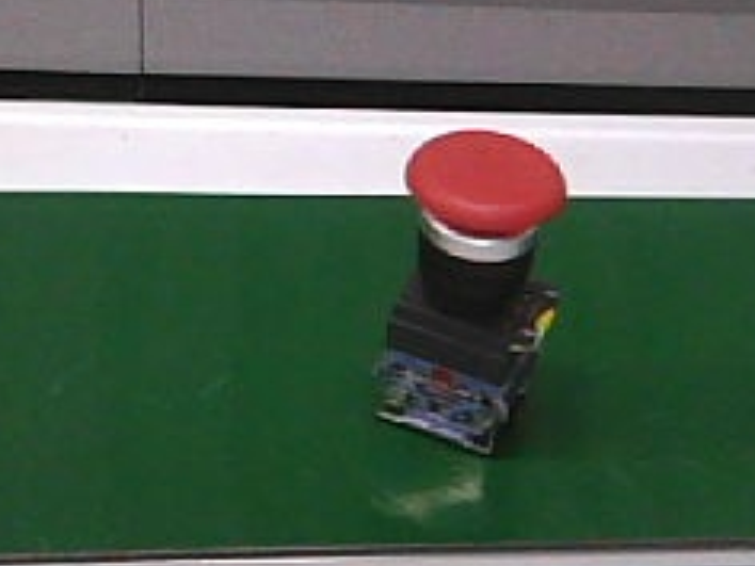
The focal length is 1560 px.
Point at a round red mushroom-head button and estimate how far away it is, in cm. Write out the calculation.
Position in the image: (478, 180)
Edge pixels: (407, 183), (564, 183)
Apparent size = 564 - 407 = 157 px
Real size ≈ 3.6 cm
Depth = focal length * real size / apparent size = 1560 * 3.6 / 157 = 35.8 cm
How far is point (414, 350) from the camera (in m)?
0.38
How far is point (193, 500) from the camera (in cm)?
37.7
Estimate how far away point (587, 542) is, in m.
0.38
